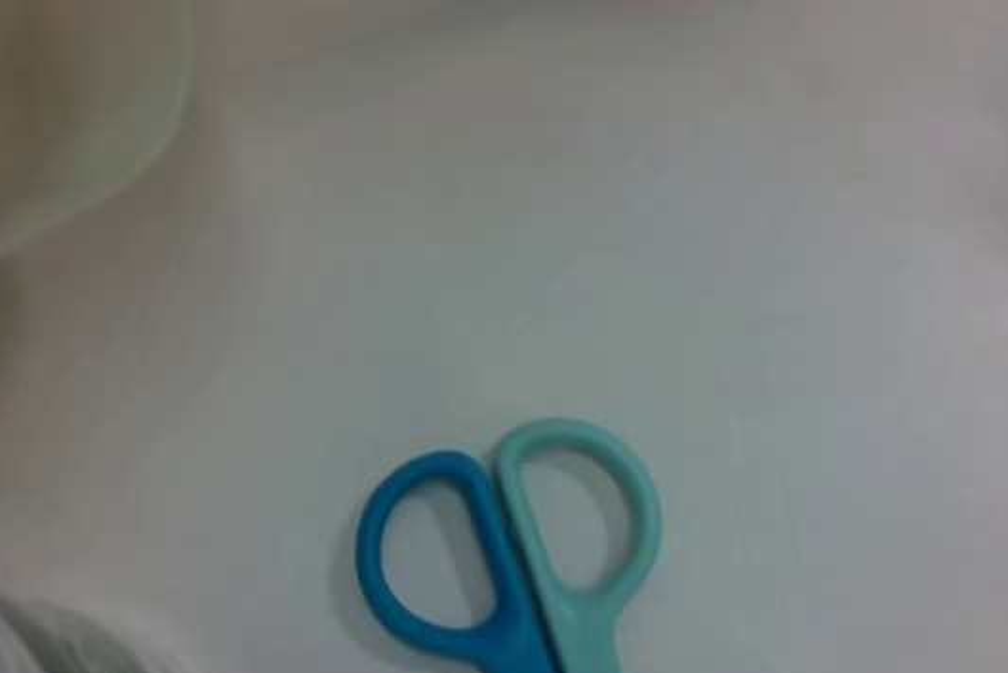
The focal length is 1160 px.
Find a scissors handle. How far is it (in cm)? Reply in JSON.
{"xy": [578, 614], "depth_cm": 19.5}
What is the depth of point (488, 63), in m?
0.223
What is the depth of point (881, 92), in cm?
22.5
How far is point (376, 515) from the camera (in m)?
0.197
